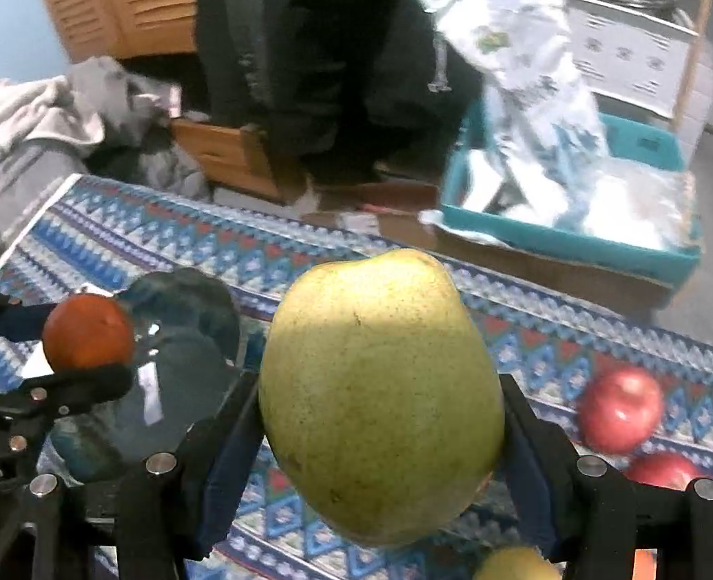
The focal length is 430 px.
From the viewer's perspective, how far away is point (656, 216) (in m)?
0.440

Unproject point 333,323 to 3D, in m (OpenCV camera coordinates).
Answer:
(-0.005, 0.007, 0.086)

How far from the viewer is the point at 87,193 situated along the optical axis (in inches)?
22.70

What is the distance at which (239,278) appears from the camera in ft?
1.520

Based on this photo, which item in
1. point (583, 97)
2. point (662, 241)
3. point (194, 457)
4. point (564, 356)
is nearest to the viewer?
point (194, 457)

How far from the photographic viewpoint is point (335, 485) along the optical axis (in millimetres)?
82

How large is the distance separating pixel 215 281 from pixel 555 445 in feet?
1.205

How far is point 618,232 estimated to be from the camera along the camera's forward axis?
0.456 m

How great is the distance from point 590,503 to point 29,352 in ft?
2.036

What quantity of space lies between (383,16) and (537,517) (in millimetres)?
623

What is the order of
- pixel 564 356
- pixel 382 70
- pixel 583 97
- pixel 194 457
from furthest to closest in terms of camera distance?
pixel 382 70 > pixel 583 97 > pixel 564 356 > pixel 194 457

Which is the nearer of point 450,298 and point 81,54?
point 450,298

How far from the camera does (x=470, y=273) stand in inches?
15.77

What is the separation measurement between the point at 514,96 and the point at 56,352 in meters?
0.512

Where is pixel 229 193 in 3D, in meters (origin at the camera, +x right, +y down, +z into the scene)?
(-0.350, -0.261, 1.108)

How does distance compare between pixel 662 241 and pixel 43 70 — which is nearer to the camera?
pixel 662 241

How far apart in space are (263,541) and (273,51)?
22.99 inches

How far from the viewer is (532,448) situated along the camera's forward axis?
0.079m

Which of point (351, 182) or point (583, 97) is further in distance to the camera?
point (351, 182)

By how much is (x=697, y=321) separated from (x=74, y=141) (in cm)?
130.8

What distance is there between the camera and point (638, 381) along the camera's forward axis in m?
0.280

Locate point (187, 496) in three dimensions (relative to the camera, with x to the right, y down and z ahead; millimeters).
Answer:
(-32, 38, 68)

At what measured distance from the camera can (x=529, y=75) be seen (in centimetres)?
48.2
